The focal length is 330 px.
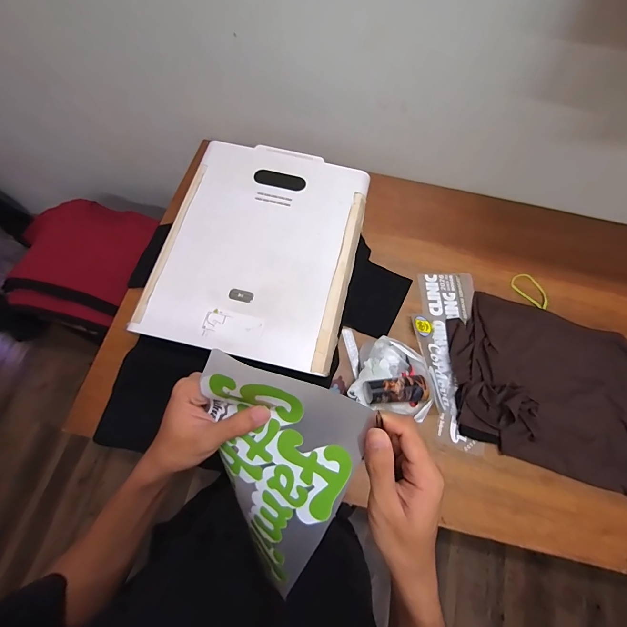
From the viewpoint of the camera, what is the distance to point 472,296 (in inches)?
34.39

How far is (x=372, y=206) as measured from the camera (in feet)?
3.16

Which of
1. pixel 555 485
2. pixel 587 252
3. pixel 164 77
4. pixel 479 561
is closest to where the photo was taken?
pixel 555 485

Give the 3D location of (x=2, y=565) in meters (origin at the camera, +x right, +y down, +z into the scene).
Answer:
(-1.199, 0.971, 1.266)

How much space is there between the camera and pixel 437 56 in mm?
821

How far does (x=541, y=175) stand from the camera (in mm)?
935

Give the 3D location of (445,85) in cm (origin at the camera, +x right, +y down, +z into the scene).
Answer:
(34.5, -59.4, 85.7)

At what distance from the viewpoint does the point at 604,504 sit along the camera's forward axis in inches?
28.30

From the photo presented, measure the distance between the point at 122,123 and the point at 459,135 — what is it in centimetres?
142.5

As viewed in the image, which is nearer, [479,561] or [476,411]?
[476,411]

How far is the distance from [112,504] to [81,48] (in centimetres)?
160.1

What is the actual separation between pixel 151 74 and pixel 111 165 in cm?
45.2

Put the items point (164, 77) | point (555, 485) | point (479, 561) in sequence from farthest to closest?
point (164, 77), point (479, 561), point (555, 485)

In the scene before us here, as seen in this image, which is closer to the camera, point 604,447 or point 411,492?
point 411,492

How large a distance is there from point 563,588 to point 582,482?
101.8 cm

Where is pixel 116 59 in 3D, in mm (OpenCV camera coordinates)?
(-785, -1010, 1305)

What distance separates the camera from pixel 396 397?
0.71 m

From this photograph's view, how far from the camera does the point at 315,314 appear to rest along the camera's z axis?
2.162 feet

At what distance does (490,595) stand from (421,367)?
1202 millimetres

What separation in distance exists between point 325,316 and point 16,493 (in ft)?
5.28

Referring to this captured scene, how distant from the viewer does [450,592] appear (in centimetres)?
132.0

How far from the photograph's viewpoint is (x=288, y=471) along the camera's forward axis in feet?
0.93

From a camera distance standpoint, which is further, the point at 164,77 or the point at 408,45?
the point at 164,77
